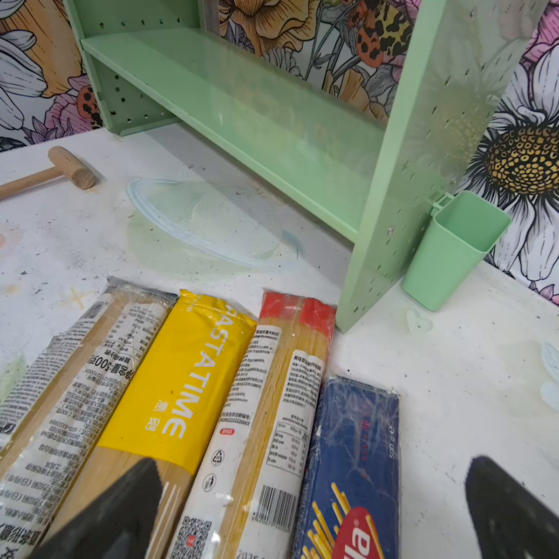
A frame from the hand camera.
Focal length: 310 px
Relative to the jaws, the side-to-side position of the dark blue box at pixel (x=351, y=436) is 32 mm to the right.
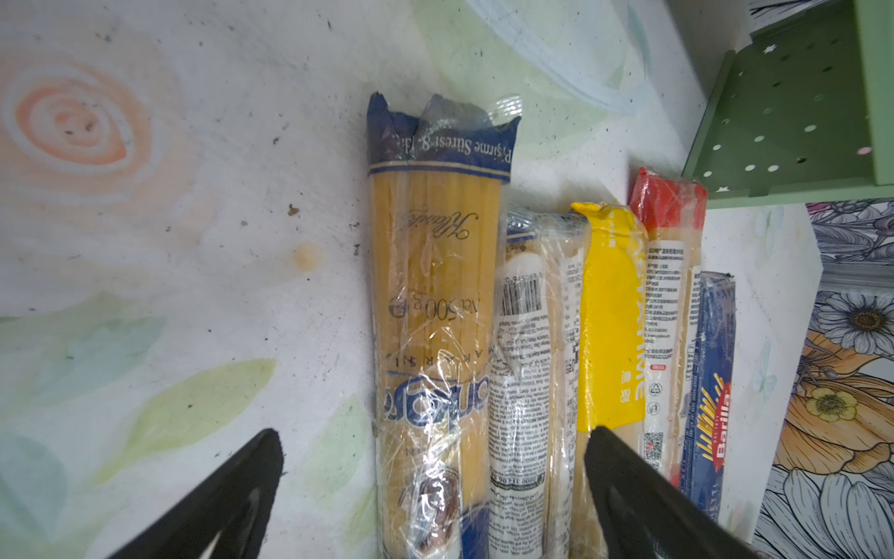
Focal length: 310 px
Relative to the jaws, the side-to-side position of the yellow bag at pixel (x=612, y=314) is 125 mm to the right.
